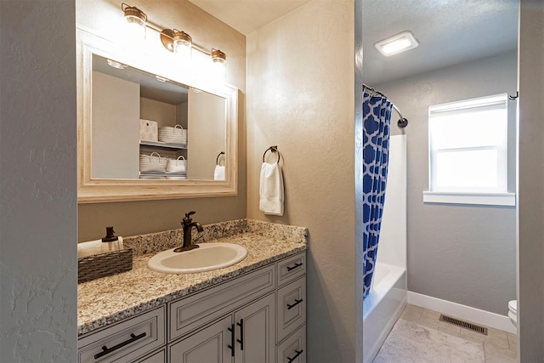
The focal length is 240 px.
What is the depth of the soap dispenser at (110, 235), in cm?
110.4
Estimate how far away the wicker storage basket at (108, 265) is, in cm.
102.0
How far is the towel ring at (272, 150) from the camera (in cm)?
173.7
